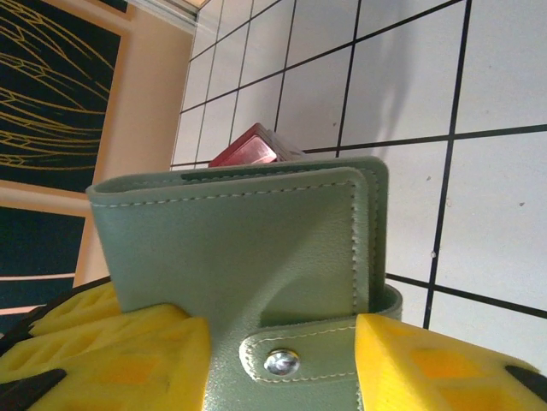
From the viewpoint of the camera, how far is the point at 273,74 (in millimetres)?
403

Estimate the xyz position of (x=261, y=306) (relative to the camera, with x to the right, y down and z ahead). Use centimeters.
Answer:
(-0.3, 2.6, 9.0)

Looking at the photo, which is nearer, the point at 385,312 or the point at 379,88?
the point at 385,312

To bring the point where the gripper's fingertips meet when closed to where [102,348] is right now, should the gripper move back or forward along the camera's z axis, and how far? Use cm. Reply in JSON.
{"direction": "back", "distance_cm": 2.1}

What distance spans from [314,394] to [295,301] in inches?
1.23

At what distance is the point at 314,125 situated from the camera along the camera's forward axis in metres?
0.332

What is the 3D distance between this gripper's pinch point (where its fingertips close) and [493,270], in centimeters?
16.1

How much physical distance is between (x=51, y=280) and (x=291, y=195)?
663 millimetres

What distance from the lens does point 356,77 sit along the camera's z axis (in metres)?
0.298

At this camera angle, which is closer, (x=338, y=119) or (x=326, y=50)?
(x=338, y=119)

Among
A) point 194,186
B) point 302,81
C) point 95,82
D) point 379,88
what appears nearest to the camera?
point 194,186

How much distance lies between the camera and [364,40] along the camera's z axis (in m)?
0.298

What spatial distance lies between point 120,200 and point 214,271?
2.9 centimetres

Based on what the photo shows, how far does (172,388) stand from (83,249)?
64.7 centimetres

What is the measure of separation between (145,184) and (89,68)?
648 millimetres

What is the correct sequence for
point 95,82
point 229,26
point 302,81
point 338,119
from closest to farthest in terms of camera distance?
point 338,119, point 302,81, point 229,26, point 95,82

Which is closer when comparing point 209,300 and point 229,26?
point 209,300

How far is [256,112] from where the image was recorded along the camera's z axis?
419mm

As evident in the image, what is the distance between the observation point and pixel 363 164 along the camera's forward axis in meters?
0.088

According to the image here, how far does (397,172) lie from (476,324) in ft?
0.373

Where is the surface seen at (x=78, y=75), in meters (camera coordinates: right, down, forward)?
(-0.349, -0.238, 0.599)

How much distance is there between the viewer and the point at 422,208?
233mm

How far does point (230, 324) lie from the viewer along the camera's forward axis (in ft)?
0.308

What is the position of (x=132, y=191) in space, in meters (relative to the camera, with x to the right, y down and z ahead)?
(-0.034, -0.004, 0.081)

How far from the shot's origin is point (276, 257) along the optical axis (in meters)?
0.084

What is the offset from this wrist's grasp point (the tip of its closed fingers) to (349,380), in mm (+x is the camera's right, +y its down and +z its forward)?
(19, 13, 1)

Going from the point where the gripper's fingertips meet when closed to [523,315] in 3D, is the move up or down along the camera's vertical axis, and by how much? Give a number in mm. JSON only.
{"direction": "down", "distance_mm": 23}
